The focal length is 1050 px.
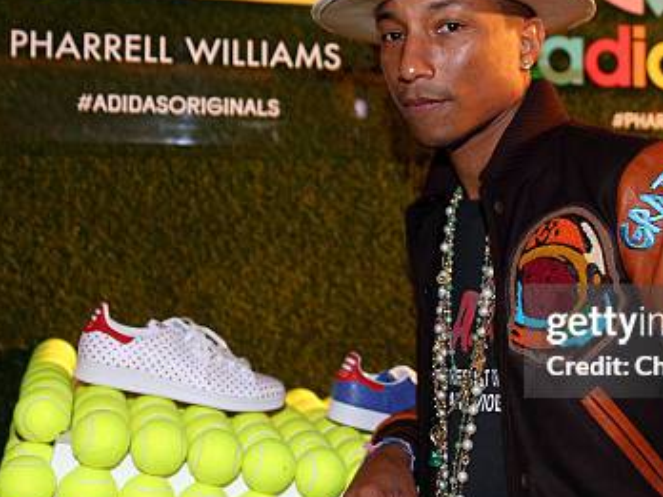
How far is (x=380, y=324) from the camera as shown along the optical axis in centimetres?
327

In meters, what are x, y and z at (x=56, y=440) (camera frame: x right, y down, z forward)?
(-0.49, 0.35, 1.97)

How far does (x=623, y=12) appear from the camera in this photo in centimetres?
330

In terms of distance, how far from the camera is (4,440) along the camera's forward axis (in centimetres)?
309

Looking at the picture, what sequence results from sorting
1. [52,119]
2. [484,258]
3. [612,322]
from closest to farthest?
[612,322] → [484,258] → [52,119]

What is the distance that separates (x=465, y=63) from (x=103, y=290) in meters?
1.74

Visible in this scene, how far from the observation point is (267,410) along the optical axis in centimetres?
237

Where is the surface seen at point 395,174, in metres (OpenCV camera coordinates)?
(0.20, -0.23, 3.27)

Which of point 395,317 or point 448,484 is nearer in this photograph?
point 448,484

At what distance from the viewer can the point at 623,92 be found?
10.9ft

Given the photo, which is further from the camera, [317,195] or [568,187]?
[317,195]

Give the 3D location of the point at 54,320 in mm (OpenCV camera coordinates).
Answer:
(-785, 204, 3082)

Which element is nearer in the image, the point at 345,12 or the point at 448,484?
the point at 448,484

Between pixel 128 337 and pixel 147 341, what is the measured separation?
40 millimetres

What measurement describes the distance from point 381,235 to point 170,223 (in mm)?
644

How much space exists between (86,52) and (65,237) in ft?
1.74

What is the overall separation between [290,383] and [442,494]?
5.16ft

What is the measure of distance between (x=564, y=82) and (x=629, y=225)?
6.42ft

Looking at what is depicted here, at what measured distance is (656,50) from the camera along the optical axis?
3.32 meters

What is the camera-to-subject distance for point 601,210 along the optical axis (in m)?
1.46

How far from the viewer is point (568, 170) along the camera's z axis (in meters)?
1.53

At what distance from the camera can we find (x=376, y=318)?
3272 millimetres

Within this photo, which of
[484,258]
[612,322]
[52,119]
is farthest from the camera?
[52,119]
